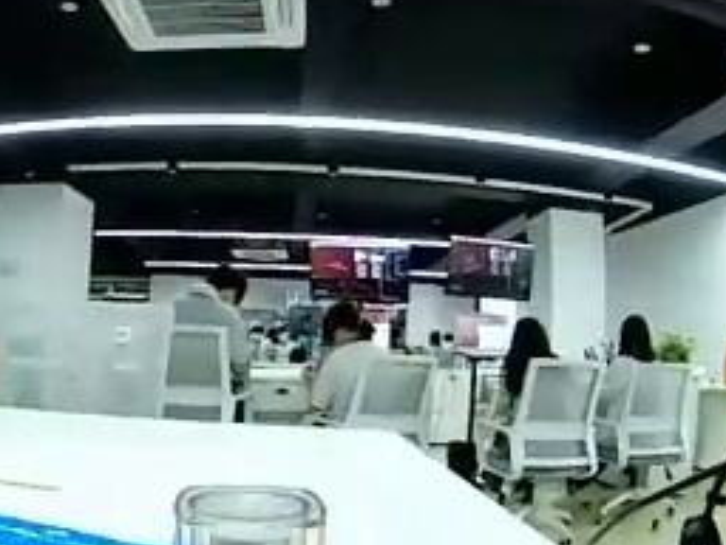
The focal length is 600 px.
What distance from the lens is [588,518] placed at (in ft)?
10.10

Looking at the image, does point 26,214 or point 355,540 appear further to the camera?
point 26,214

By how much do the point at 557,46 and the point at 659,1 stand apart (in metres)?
0.73

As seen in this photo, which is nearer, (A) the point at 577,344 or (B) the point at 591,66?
(B) the point at 591,66

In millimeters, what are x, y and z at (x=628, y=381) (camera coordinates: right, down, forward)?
(1459, 538, 2982)

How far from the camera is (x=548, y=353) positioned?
116.62 inches

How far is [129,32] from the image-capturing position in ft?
8.90

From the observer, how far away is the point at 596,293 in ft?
17.61

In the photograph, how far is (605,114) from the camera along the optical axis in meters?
4.07

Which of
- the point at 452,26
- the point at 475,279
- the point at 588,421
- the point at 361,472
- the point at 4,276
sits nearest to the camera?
the point at 361,472

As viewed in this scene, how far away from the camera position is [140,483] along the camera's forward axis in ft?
1.89

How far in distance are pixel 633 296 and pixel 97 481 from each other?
565.4cm

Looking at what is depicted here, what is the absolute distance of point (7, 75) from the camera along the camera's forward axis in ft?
10.28

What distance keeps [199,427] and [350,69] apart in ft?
9.69

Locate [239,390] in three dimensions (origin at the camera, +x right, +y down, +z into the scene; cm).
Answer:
(-61.1, 59.0, 291.5)

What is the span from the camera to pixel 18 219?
4.38m

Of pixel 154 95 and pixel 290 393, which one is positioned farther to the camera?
pixel 154 95

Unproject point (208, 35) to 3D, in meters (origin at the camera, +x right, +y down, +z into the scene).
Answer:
(-0.733, -1.232, 2.836)

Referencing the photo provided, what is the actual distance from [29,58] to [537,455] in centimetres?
352.9

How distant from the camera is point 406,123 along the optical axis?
415.9 cm

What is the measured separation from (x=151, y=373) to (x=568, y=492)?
2.94 meters

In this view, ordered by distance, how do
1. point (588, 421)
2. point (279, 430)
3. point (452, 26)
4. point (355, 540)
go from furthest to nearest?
point (452, 26), point (588, 421), point (279, 430), point (355, 540)

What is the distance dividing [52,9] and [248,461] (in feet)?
9.46
